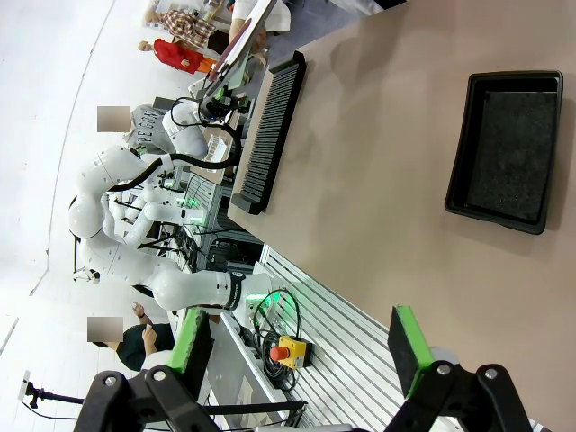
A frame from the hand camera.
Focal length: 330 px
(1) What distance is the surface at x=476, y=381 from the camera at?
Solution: The camera sees the surface at x=476, y=381 at a depth of 9.8 centimetres.
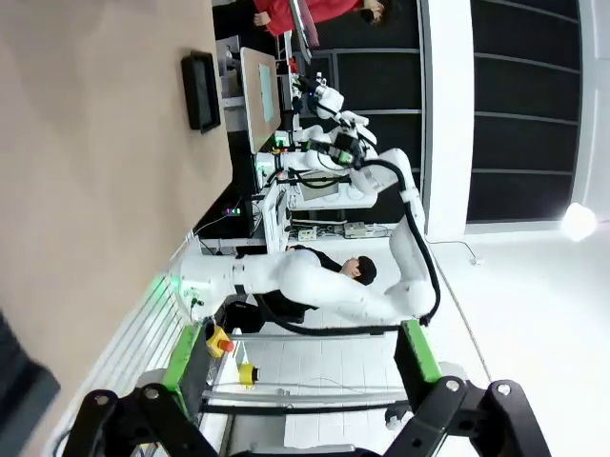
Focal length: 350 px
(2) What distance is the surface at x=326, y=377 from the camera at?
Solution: The camera sees the surface at x=326, y=377 at a depth of 285.0 centimetres.
